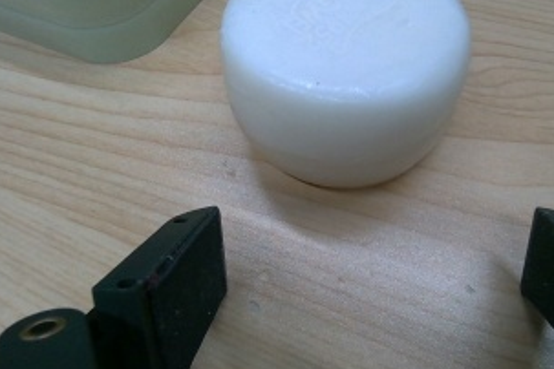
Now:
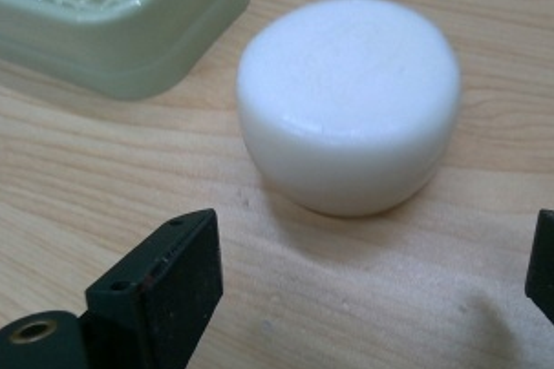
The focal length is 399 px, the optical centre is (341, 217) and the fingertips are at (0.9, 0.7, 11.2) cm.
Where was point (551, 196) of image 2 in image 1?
out of view
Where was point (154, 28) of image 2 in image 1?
out of view
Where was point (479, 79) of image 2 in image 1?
[486, 45]
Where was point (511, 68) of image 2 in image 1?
[519, 34]
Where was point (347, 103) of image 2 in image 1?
[345, 56]
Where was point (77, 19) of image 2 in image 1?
out of view
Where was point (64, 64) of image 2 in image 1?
[30, 22]
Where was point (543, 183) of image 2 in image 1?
out of view
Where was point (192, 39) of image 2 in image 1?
out of view
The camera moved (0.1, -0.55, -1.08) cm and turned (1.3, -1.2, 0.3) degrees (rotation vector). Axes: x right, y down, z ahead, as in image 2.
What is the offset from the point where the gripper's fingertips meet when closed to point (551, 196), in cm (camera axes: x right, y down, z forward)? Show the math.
In image 1: out of view, so can't triangulate
Depth ~ 13.0 cm
Right of the camera = (x - centre x) * depth / focal length = (551 - 341) * 13.0 / 399 = 6.8 cm
Down from the camera = (y - centre y) * depth / focal length = (196 - 217) * 13.0 / 399 = -0.7 cm
Offset = (right, down, depth) - fingertips = (6.8, -0.7, 13.0) - (0.9, 0.7, 11.2) = (5.9, -1.4, 1.8) cm
Would closing now pinch that exact spot? no
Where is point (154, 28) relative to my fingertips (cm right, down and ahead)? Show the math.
In image 1: out of view, so can't triangulate
Depth ~ 13.8 cm
Right of the camera = (x - centre x) * depth / focal length = (154 - 341) * 13.8 / 399 = -6.5 cm
Down from the camera = (y - centre y) * depth / focal length = (28 - 217) * 13.8 / 399 = -6.5 cm
Offset = (right, down, depth) - fingertips = (-6.5, -6.5, 13.8) - (0.9, 0.7, 11.2) = (-7.4, -7.2, 2.6) cm
Would closing now pinch that exact spot? no
